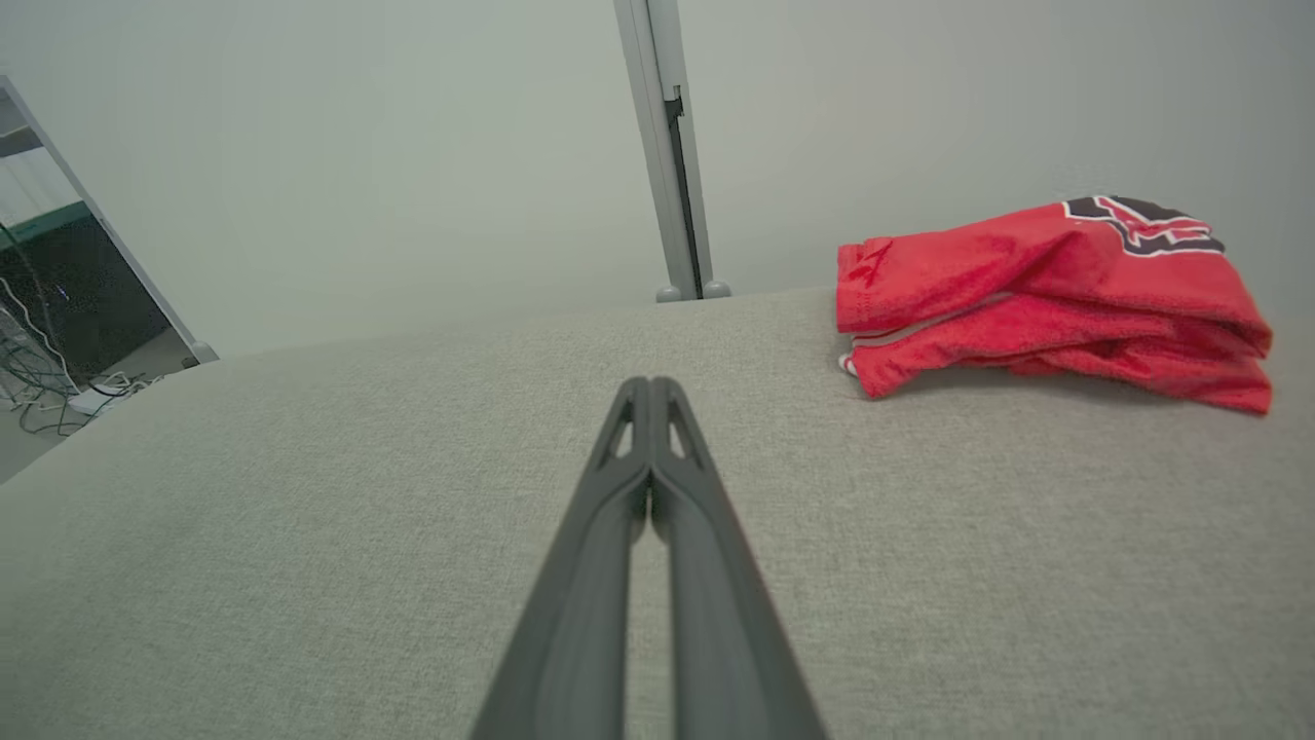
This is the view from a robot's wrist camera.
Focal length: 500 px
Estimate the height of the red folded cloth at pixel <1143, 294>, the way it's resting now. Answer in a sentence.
It's 7.5cm tall.
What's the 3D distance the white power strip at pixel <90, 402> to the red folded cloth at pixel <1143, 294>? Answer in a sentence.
That's roughly 227.7cm.
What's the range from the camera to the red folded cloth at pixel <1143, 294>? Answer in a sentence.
The camera is 23.1cm from the red folded cloth at pixel <1143, 294>.
